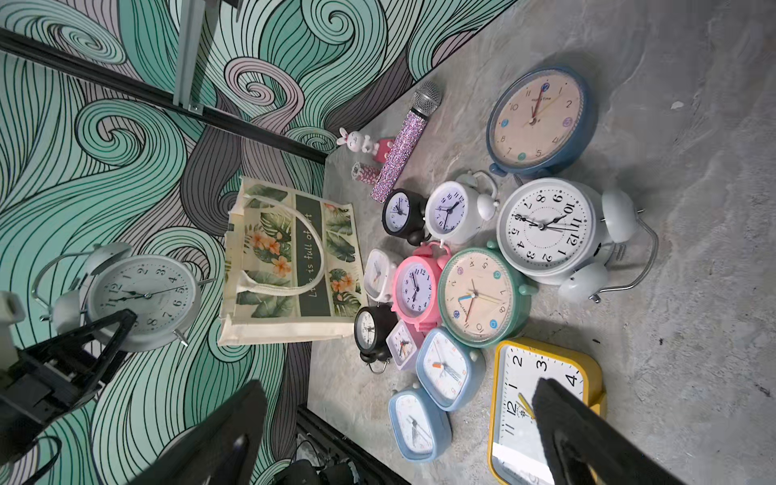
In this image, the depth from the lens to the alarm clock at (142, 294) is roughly 338 mm.
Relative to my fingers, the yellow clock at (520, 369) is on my right.
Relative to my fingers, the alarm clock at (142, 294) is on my left.
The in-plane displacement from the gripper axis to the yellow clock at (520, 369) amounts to 146 mm to the right and 182 mm down.
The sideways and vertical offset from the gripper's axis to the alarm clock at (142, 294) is 317 mm to the left and 120 mm down.
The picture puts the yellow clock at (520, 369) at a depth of 320 mm.
